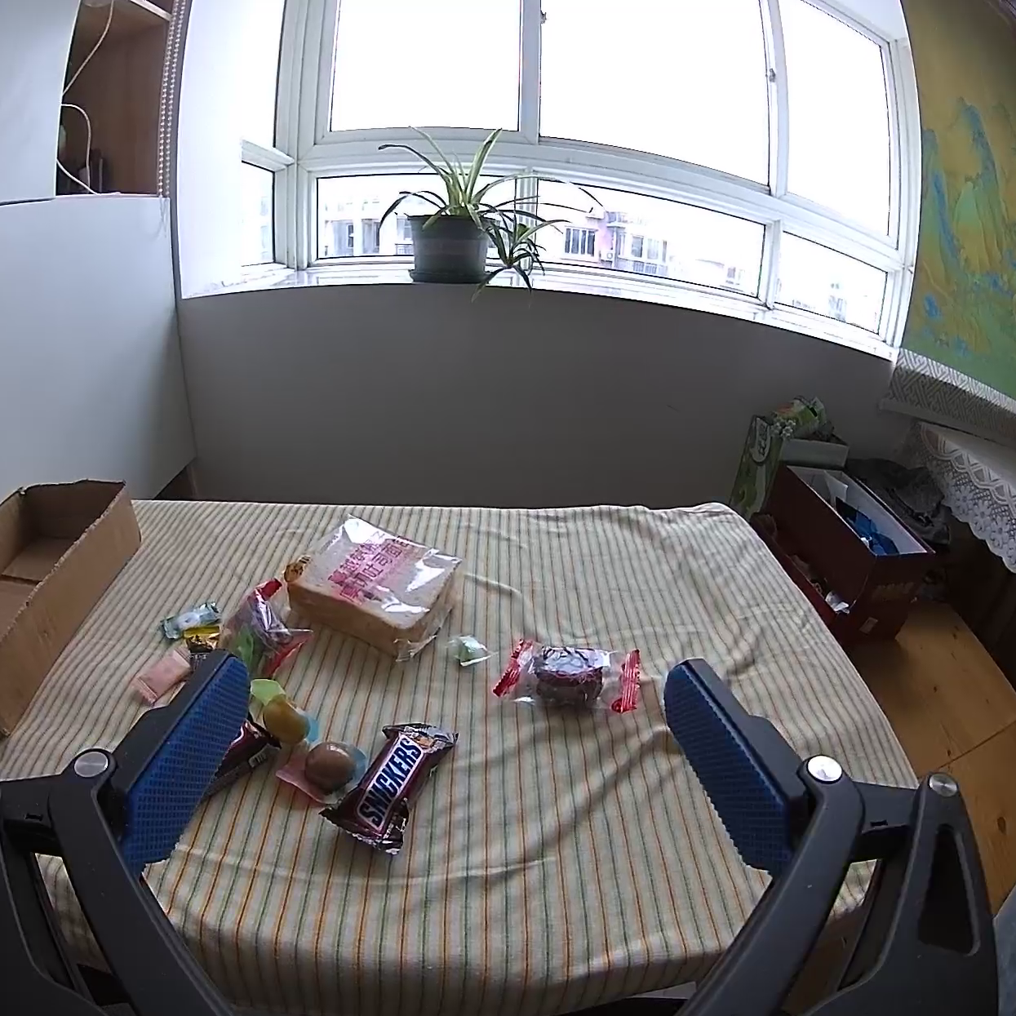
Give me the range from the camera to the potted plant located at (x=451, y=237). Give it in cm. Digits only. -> 71.9
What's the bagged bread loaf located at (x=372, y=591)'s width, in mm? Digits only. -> 106
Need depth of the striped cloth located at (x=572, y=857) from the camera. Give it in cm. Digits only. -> 19.8
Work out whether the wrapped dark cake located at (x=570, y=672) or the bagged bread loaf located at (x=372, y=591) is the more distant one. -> bagged bread loaf
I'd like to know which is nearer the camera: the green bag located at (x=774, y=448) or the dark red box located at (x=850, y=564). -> dark red box
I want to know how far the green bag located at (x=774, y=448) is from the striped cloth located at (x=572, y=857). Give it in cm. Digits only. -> 84.3
